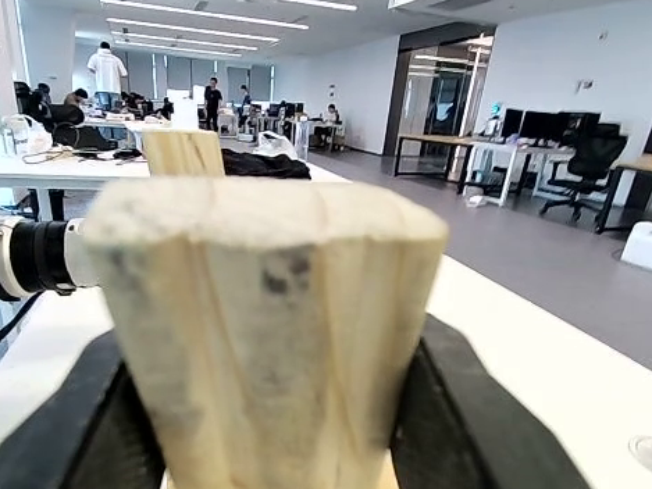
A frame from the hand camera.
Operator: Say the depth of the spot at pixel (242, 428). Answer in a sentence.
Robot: The distance from the camera to the spot at pixel (242, 428) is 65mm.
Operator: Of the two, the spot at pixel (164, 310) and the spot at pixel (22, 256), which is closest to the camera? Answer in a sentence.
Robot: Of the spot at pixel (164, 310) and the spot at pixel (22, 256), the camera is closer to the spot at pixel (164, 310).
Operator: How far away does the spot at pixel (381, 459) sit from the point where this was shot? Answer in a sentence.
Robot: From where the picture was taken, the spot at pixel (381, 459) is about 77mm away.
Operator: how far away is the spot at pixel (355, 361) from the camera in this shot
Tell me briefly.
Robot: The spot at pixel (355, 361) sits 65mm from the camera.
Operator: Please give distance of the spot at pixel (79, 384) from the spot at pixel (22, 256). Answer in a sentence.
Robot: The spot at pixel (79, 384) and the spot at pixel (22, 256) are 346mm apart.
